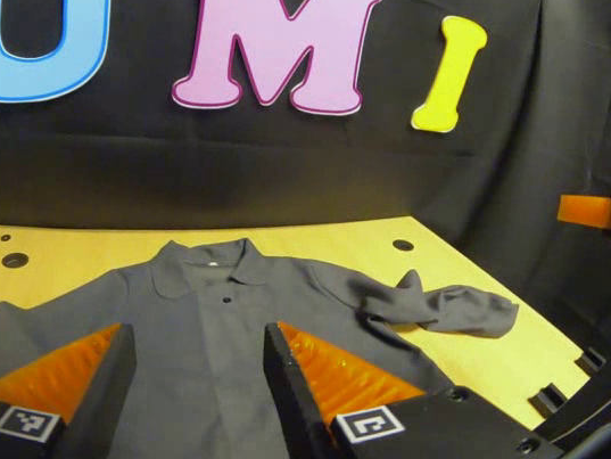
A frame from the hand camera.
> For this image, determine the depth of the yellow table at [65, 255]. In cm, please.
58.0 cm
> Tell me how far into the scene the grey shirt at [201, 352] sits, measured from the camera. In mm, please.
492 mm
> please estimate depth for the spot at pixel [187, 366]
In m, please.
0.461 m
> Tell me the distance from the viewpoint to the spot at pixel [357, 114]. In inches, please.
26.8 in
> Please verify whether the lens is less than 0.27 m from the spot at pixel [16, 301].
no
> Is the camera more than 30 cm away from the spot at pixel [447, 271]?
yes
